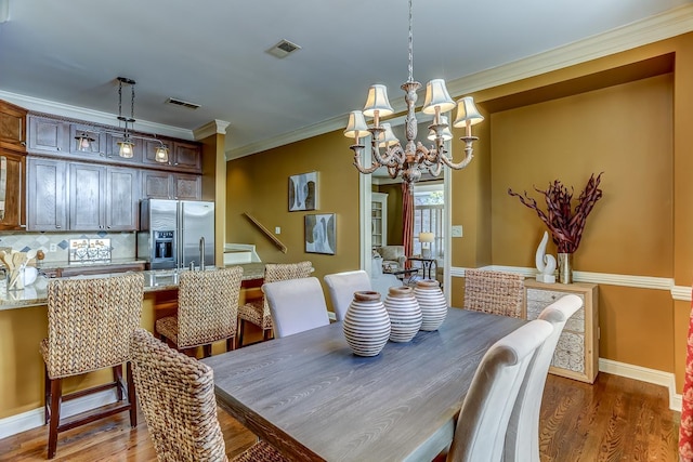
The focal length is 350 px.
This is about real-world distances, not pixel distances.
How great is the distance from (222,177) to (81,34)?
250 centimetres

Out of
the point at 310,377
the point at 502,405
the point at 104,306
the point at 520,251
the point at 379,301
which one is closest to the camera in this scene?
the point at 502,405

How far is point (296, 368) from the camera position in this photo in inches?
55.0

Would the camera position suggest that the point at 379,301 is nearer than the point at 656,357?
Yes

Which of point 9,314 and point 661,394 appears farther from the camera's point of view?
point 661,394

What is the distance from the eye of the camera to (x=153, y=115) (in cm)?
446

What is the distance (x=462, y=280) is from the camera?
3541mm

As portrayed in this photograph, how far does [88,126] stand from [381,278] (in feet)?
16.7

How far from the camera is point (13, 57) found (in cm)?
296

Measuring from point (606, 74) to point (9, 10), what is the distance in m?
4.32

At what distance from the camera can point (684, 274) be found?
7.85ft

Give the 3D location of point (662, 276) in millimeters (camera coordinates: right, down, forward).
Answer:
(2496, 360, 2781)

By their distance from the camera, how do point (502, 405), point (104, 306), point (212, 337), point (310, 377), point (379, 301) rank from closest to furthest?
point (502, 405)
point (310, 377)
point (379, 301)
point (104, 306)
point (212, 337)

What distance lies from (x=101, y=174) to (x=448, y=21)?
14.1ft

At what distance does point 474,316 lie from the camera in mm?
2193

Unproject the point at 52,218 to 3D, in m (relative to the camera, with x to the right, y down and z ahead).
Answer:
(-3.35, -0.15, 4.01)

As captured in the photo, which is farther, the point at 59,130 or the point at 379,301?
the point at 59,130

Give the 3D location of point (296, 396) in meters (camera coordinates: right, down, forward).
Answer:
(-0.17, 0.55, 1.16)

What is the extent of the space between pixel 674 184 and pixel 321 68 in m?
2.89

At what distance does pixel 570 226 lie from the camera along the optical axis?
3039 millimetres

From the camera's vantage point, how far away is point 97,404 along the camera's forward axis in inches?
97.7

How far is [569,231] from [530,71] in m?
1.43

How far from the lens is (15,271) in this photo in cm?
229
